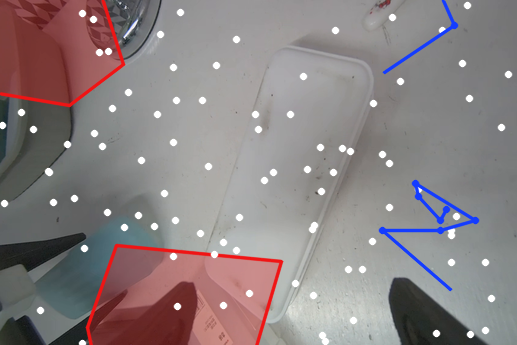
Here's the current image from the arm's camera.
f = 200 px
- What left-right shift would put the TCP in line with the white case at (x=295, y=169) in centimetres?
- Right: 1.2 cm.
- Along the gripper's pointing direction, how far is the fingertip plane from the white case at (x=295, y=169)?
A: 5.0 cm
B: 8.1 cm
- B
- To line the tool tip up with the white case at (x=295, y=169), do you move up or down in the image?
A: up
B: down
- A
